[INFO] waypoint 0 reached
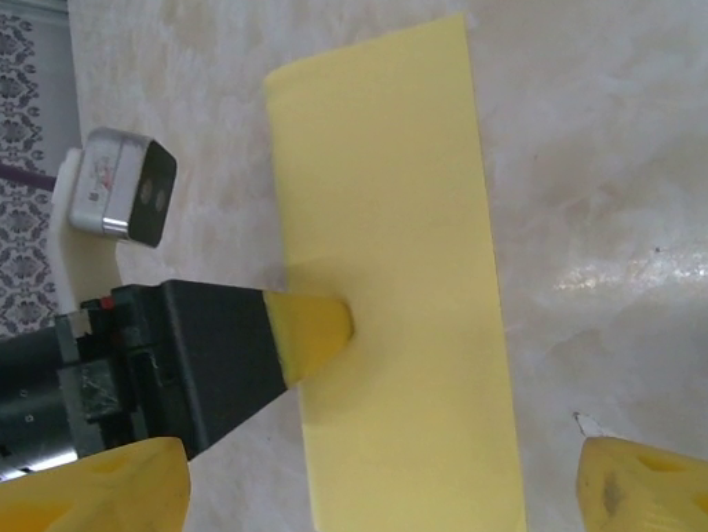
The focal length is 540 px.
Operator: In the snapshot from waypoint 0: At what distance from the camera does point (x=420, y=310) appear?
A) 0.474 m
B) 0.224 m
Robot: B) 0.224 m
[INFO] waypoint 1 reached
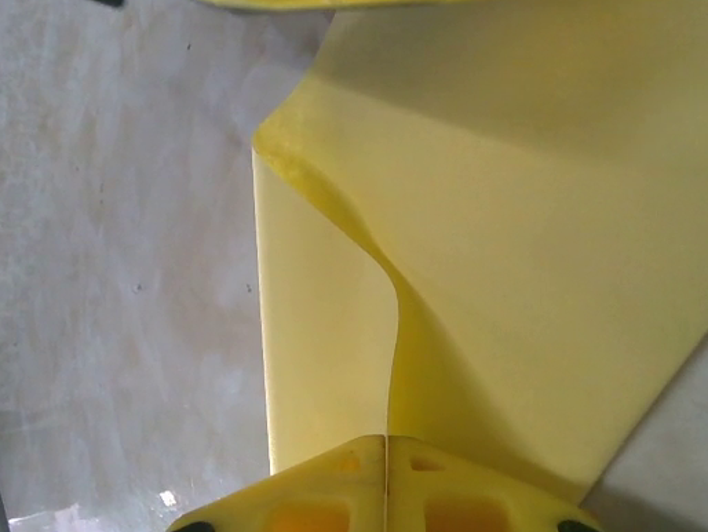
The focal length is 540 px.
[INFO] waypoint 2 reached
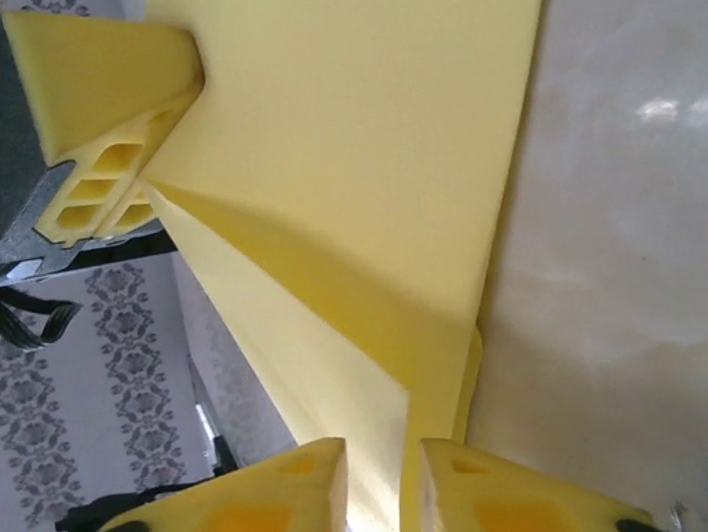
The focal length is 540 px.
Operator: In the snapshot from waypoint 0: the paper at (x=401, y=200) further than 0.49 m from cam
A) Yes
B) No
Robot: B) No
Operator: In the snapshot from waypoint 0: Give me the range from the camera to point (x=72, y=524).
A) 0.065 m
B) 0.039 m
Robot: A) 0.065 m
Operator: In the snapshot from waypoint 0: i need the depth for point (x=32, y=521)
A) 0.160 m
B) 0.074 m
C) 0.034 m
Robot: B) 0.074 m
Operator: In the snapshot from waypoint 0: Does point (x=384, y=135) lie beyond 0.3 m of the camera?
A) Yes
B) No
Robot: B) No
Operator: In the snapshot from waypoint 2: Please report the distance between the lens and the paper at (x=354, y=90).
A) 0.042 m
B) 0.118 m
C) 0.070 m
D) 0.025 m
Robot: B) 0.118 m
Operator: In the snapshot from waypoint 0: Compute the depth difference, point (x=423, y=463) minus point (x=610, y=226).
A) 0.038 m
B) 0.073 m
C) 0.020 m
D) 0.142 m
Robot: B) 0.073 m
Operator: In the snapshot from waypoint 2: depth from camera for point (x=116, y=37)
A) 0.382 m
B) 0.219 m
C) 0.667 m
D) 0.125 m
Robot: D) 0.125 m
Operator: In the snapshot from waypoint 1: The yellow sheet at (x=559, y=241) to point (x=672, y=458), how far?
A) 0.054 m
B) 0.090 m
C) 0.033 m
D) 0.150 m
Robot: C) 0.033 m
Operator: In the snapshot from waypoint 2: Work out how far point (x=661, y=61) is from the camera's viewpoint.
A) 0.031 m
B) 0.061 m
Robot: B) 0.061 m
